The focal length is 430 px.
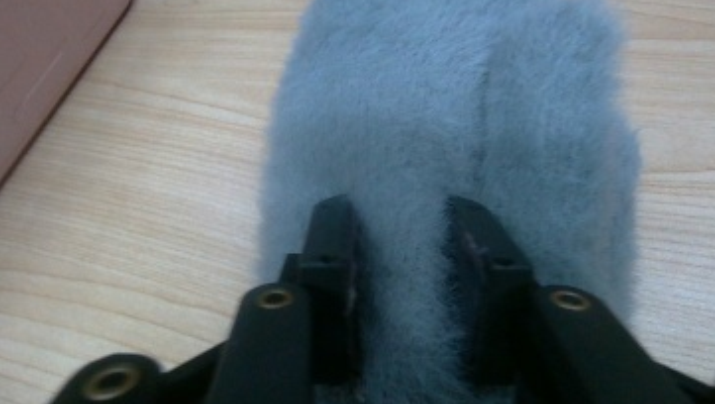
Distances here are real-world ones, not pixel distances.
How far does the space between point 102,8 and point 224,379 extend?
23.3cm

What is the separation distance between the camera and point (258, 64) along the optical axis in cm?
20.3

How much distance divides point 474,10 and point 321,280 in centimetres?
12.0

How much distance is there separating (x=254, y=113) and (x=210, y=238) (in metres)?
0.060

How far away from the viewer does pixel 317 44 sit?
0.150 metres

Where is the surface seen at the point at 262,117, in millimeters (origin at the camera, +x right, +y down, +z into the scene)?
(-41, -36, 186)

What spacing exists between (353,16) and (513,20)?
5.5cm

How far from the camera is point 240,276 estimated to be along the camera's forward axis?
151 millimetres

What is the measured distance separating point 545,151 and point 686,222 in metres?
0.065

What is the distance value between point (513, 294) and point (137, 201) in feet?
0.503

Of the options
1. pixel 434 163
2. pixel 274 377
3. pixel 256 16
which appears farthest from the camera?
pixel 256 16

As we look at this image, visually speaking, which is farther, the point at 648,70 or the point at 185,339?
the point at 648,70

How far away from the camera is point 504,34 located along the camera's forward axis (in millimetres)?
144

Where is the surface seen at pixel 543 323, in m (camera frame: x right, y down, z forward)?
(0.028, 0.019, 0.065)

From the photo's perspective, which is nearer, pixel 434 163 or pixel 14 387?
pixel 434 163

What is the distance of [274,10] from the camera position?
220 mm

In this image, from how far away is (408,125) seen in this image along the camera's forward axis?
0.123 meters

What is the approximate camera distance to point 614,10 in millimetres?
187

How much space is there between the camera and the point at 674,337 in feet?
0.407

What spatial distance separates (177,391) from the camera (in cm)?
6.1

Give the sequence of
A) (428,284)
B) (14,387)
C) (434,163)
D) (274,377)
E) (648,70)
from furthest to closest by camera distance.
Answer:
(648,70) > (14,387) > (434,163) > (428,284) > (274,377)

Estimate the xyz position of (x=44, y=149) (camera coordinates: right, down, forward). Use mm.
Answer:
(-142, -24, 193)

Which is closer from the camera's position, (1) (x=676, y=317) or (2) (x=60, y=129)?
(1) (x=676, y=317)
